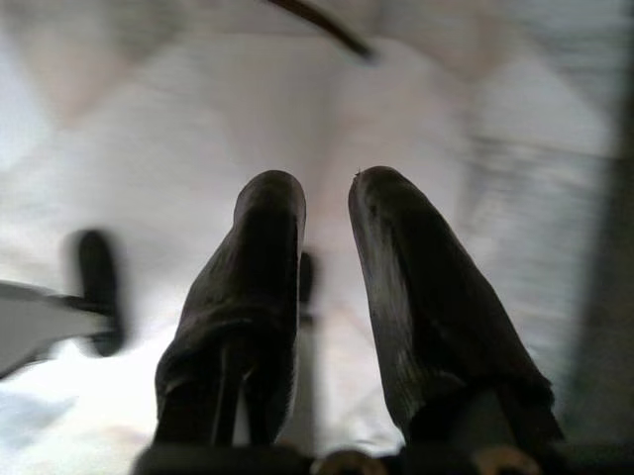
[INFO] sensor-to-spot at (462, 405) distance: 3.0 in.
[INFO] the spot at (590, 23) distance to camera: 32.9 in.
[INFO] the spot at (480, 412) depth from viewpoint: 2.9 in.
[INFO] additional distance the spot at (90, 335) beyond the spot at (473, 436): 21.0 in.
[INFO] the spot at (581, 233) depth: 29.1 in.
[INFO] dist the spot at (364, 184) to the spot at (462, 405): 2.0 in.
